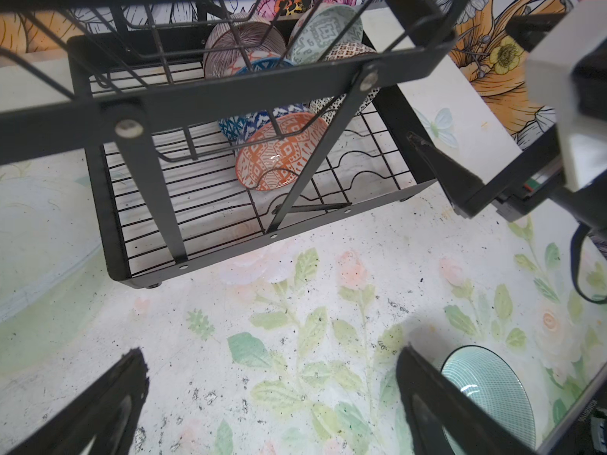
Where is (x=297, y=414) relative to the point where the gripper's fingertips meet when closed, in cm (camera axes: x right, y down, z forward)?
(0.4, 13.9, 18.7)

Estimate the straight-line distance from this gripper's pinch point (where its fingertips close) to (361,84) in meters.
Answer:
0.114

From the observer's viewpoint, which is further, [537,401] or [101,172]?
[537,401]

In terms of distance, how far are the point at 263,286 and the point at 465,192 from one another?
219 mm

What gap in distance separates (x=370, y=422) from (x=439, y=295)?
0.595 feet

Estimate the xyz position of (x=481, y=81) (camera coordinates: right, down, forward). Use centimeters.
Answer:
(39.7, -31.0, 62.2)

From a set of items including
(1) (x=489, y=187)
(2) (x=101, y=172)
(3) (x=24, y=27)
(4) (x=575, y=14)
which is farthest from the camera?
(3) (x=24, y=27)

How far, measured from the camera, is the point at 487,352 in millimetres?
312

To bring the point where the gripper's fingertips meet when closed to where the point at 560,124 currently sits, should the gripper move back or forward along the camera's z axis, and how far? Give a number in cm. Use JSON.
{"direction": "forward", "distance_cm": 4.2}

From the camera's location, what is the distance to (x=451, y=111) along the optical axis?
1.722 feet

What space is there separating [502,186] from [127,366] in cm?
22.5

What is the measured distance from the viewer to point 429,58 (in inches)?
4.95

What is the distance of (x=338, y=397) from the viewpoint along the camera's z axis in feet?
0.985

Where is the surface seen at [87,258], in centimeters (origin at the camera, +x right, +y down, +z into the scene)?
(-24.0, 3.2, 25.7)

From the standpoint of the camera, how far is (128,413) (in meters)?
0.077

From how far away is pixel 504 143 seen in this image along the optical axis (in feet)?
1.768

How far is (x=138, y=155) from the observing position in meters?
0.090

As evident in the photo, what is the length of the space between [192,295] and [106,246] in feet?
0.343

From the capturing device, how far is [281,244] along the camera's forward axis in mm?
335

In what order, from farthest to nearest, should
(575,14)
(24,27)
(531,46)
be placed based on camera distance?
(24,27) → (531,46) → (575,14)

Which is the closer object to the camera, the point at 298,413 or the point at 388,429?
the point at 298,413

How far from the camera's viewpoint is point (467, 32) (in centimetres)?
60.8

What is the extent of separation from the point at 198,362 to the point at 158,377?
4.0 cm

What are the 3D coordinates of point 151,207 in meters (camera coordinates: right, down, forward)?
(-0.081, -0.010, 0.126)

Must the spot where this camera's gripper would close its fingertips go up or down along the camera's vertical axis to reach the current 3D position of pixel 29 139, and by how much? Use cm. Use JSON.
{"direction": "up", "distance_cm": 7.3}

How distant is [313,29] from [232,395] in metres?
0.472
